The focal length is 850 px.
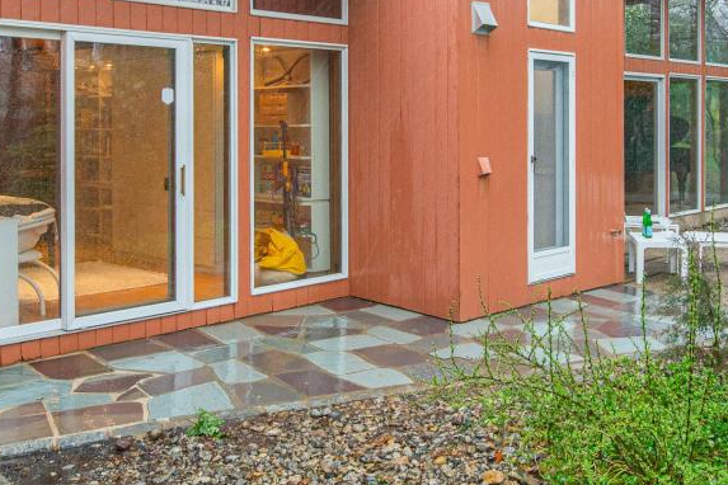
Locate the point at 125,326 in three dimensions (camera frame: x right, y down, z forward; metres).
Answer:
(-1.50, 0.52, 5.31)

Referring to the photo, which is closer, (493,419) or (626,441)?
(626,441)

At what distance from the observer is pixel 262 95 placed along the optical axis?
587 cm

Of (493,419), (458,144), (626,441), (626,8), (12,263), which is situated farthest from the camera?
(626,8)

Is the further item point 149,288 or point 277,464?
point 149,288

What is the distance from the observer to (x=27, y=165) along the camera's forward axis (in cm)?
473

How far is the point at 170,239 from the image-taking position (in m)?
5.45

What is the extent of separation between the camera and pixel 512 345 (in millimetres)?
3577

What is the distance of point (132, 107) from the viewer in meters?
5.12

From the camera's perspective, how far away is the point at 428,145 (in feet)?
19.1

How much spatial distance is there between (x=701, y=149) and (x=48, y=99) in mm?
7565

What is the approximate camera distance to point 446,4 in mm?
5595

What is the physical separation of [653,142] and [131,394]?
6.60 metres

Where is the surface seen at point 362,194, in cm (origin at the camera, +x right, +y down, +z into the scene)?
(-2, -37, 635)

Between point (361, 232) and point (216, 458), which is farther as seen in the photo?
point (361, 232)

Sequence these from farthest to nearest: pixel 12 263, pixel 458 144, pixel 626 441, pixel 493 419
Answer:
pixel 458 144
pixel 12 263
pixel 493 419
pixel 626 441

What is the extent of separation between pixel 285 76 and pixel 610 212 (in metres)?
2.99

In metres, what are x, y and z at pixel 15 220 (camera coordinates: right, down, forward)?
(-1.99, -0.13, 4.76)

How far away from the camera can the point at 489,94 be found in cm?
585

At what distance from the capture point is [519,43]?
19.8 ft

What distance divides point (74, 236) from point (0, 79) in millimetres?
1004

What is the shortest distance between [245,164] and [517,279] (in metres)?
2.14

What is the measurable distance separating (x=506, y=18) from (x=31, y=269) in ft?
11.7
